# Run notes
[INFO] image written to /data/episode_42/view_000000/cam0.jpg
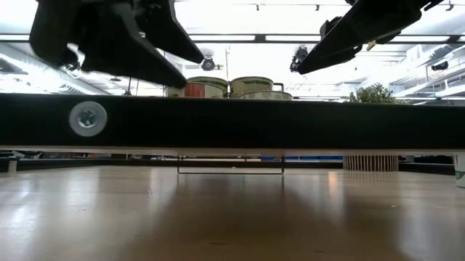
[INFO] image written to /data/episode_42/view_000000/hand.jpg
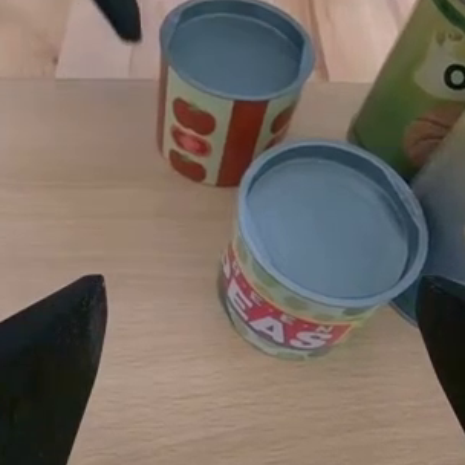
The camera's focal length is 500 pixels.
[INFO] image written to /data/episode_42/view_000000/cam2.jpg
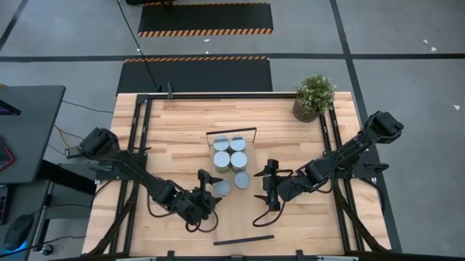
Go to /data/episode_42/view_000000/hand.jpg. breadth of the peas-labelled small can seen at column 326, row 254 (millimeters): 60
